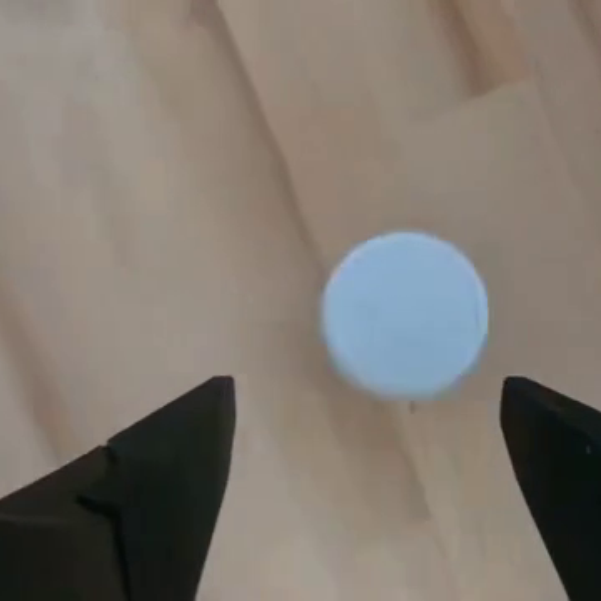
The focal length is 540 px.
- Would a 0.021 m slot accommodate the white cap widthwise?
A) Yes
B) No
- B)
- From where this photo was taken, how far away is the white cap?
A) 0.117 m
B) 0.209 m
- A)
